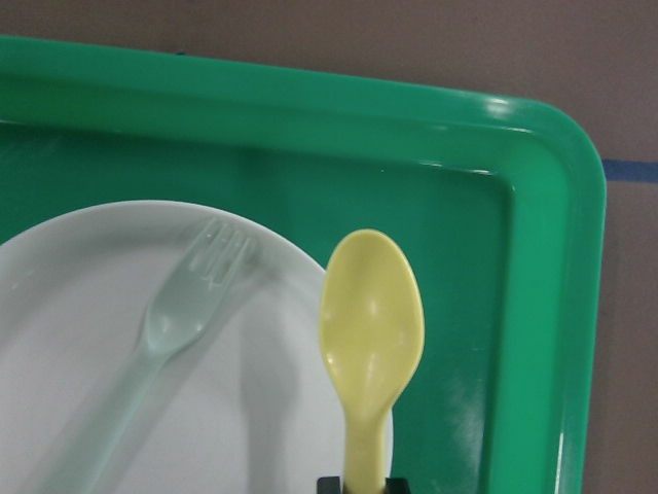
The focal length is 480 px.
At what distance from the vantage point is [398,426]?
21.0cm

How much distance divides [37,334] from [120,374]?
0.037 meters

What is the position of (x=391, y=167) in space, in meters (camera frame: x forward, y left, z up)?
(0.209, -0.027, 0.036)

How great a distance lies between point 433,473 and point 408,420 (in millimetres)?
26

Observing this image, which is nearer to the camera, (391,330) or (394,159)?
(391,330)

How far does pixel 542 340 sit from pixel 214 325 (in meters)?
0.137

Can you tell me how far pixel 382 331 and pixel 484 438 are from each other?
0.104m

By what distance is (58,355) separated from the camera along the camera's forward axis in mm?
191

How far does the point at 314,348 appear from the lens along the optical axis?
19.9 cm

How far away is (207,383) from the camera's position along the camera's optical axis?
7.75 inches

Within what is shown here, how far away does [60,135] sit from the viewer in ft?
0.640

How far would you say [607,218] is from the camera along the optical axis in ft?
0.737

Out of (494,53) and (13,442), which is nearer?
(13,442)

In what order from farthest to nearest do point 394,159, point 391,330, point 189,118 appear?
point 394,159 → point 189,118 → point 391,330

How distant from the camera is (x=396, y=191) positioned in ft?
0.691

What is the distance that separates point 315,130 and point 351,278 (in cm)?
6.8

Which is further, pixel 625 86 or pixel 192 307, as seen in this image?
pixel 625 86

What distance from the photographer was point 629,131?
0.225 metres

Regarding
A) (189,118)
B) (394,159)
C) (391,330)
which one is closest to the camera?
(391,330)

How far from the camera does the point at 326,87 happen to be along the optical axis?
173 mm

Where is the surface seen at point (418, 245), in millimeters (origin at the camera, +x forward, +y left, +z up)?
(212, -40, 2)

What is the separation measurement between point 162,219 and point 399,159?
0.101 meters

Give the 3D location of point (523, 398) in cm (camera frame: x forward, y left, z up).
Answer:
(20.5, -8.4, -6.4)
